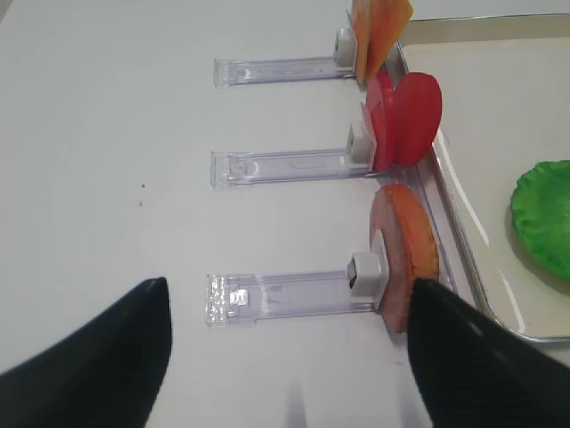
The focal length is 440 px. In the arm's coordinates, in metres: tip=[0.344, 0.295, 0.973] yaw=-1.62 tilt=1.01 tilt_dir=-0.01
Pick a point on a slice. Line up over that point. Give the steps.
Slice: pixel (398, 214)
Going straight down, the gripper lands at: (304, 423)
Gap right in the image ≈ 0.061 m
Gap up in the image ≈ 0.096 m
Image right, in the arm's axes = (cos(yaw), sin(yaw)) = (cos(-1.62), sin(-1.62)) = (-0.049, -0.999)
Image up, in the arm's axes = (-sin(yaw), cos(yaw)) = (0.999, -0.049)
Move = gap right × image right + gap up × image up = 0.061 × (-0.049, -0.999) + 0.096 × (0.999, -0.049) = (0.093, -0.066) m
New position = tip + move = (0.344, 0.295) + (0.093, -0.066) = (0.437, 0.229) m
Length of the move = √(0.093² + (-0.066)²) = 0.114 m
Already lined up (within 0.02 m)? 0.114 ≥ 0.02, so no
